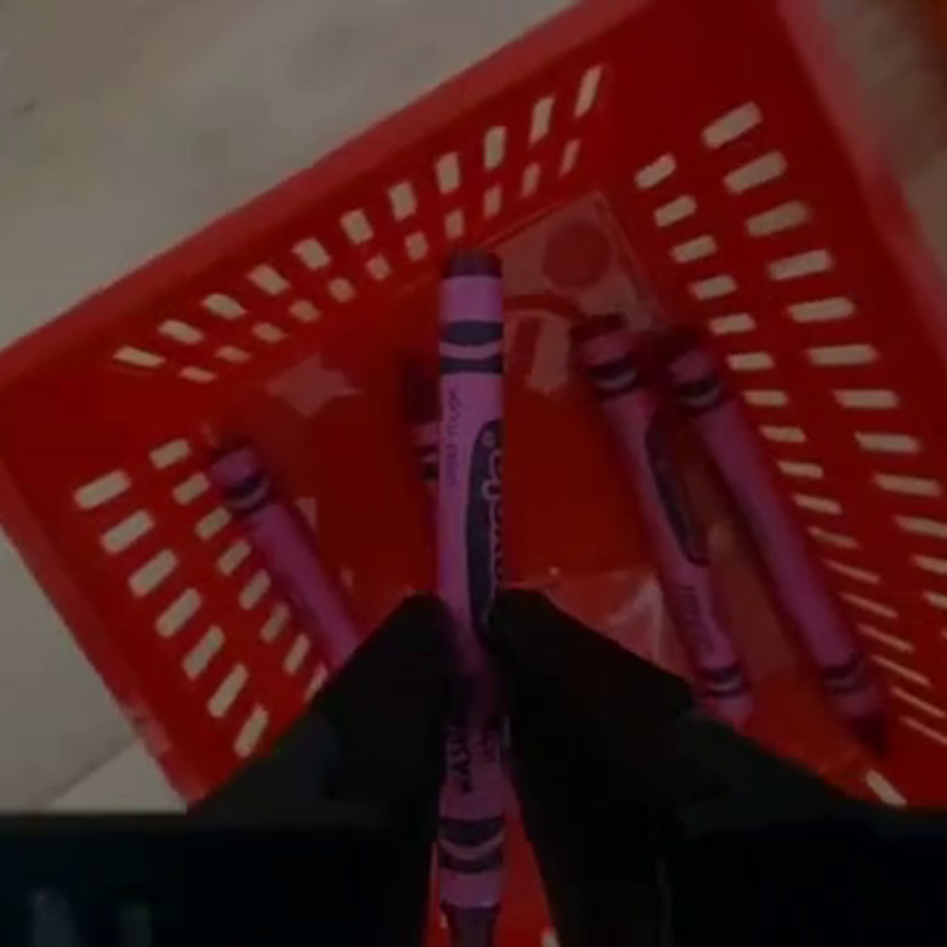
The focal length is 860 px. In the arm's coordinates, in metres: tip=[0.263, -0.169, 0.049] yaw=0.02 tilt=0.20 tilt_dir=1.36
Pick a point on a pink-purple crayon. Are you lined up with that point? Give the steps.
Pink-purple crayon: at (466, 422)
Spot straight below the gripper: (444, 535)
Offset right in the image ≈ -0.003 m
Offset up in the image ≈ 0.027 m
Image right, in the arm's axes = (cos(yaw), sin(yaw)) = (cos(0.02), sin(0.02)) = (1.000, 0.020)
Image up, in the arm's axes = (-sin(yaw), cos(yaw)) = (-0.020, 1.000)
Move = offset right × image right + offset up × image up = -0.003 × (1.000, 0.020) + 0.027 × (-0.020, 1.000) = (-0.004, 0.027) m
New position = tip + move = (0.263, -0.169) + (-0.004, 0.027) = (0.259, -0.142) m
Distance to move = √((-0.004)² + 0.027²) = 0.027 m
Lined up (within 0.02 m)? 0.027 ≥ 0.02, so no
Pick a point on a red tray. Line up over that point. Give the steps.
Red tray: at (161, 395)
Spot straight below the gripper: (444, 535)
Offset right in the image ≈ -0.048 m
Offset up in the image ≈ 0.028 m
Image right, in the arm's axes = (cos(yaw), sin(yaw)) = (cos(0.02), sin(0.02)) = (1.000, 0.020)
Image up, in the arm's axes = (-sin(yaw), cos(yaw)) = (-0.020, 1.000)
Move = offset right × image right + offset up × image up = -0.048 × (1.000, 0.020) + 0.028 × (-0.020, 1.000) = (-0.049, 0.027) m
New position = tip + move = (0.263, -0.169) + (-0.049, 0.027) = (0.214, -0.142) m
Distance to move = √((-0.049)² + 0.027²) = 0.056 m
Lined up before moving (within 0.02 m)? 0.056 ≥ 0.02, so no
